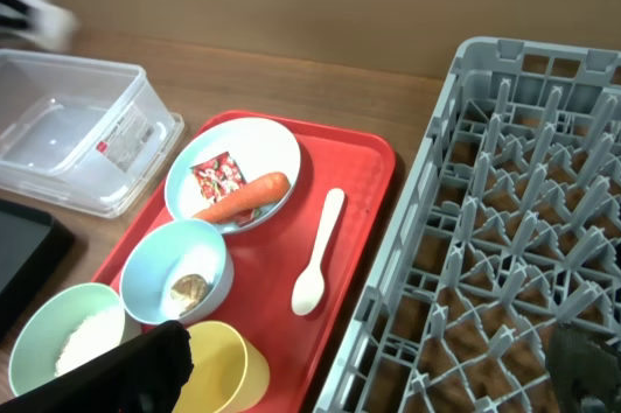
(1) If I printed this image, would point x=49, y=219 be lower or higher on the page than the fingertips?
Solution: higher
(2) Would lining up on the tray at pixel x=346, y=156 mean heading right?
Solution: nope
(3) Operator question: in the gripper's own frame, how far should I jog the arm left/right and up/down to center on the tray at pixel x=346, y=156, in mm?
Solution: left by 31 millimeters, then down by 82 millimeters
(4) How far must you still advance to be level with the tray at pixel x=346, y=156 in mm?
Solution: 408 millimeters
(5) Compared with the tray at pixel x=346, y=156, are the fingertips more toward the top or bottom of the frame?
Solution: bottom
